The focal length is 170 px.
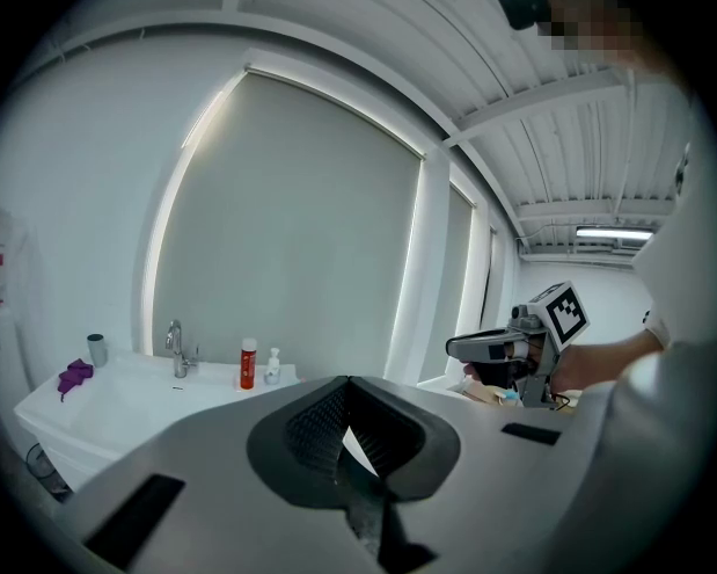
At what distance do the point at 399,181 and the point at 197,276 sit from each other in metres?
1.399

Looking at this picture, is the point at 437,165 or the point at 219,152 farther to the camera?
the point at 437,165

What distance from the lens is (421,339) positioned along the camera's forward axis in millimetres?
1236

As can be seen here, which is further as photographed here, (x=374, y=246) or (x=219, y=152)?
(x=374, y=246)

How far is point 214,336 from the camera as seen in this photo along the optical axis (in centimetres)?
67.3

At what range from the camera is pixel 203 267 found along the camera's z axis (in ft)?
2.069

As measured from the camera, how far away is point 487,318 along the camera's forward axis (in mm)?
2130

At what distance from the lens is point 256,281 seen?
768 millimetres

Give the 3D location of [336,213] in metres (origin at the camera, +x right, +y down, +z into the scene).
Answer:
(-0.125, -0.422, 0.960)

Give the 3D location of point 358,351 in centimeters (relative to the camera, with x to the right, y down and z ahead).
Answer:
(0.1, 43.2, 111.7)

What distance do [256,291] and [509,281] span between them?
3.263 m

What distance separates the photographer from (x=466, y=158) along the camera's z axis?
1.402m

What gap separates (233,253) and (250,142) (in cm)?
60.0

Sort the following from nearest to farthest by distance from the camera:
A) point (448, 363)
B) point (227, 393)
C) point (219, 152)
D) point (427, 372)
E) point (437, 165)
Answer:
point (227, 393), point (219, 152), point (437, 165), point (427, 372), point (448, 363)

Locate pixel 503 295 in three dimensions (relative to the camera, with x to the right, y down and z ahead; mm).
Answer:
(2127, 110, 2158)

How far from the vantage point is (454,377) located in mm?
1716

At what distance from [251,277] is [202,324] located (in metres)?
0.330

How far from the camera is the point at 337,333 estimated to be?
1.025 m

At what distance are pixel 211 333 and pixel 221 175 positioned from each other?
76.0 centimetres

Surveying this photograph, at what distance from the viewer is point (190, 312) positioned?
60.7 cm

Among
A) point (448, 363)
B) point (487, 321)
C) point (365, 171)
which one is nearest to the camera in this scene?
point (365, 171)

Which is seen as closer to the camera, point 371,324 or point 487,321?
point 371,324

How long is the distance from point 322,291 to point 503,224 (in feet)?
8.723
